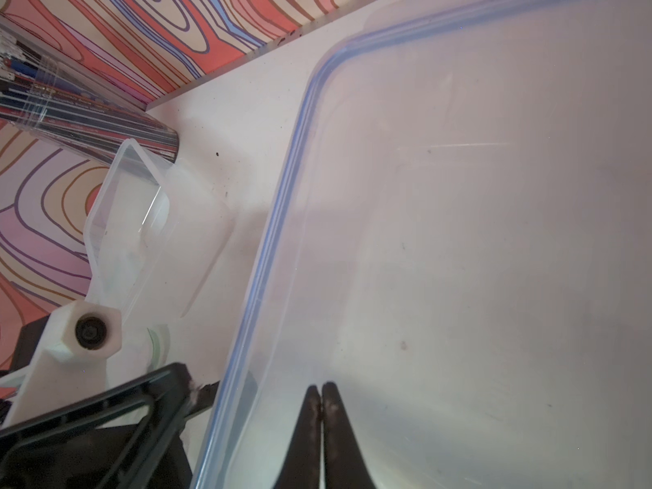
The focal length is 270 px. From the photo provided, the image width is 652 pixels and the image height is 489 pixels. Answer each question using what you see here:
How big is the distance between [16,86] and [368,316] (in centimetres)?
39.2

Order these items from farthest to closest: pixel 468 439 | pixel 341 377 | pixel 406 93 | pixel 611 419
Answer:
pixel 406 93, pixel 341 377, pixel 468 439, pixel 611 419

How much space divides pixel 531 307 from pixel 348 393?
0.117m

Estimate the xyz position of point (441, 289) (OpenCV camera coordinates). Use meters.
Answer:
(0.069, 0.025, 0.165)

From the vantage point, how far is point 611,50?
0.480 ft

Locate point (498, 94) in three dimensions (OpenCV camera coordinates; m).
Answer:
(0.107, -0.087, 0.172)

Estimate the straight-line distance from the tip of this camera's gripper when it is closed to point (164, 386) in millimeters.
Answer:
76

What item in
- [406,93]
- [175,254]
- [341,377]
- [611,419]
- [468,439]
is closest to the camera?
[611,419]

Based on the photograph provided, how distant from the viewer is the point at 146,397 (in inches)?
4.63

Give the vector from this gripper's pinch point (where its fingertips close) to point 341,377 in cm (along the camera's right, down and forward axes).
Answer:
(1.2, 3.4, 9.2)

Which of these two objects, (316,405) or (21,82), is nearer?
(316,405)

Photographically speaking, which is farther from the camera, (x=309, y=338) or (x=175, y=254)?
(x=175, y=254)

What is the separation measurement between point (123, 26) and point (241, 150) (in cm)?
27.5

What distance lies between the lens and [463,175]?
0.566ft

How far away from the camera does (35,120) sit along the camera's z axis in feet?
0.928

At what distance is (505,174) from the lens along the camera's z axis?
0.526 ft

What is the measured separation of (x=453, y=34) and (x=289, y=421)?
0.943ft

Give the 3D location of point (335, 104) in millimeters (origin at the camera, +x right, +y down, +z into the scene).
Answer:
(8, -116, 244)

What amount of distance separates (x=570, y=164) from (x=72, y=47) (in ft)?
2.166

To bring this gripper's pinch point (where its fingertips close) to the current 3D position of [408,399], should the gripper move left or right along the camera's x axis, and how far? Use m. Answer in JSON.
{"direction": "right", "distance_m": 0.050}

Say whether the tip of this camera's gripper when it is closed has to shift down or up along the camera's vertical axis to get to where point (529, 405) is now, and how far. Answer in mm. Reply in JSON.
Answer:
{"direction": "down", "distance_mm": 22}

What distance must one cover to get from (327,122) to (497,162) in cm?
14.1

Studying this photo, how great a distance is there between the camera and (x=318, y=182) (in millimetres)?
235

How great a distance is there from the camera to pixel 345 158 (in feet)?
0.740

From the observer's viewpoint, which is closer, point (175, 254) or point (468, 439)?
point (468, 439)

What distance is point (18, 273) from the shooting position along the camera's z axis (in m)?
0.434

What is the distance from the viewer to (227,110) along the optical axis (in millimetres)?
344
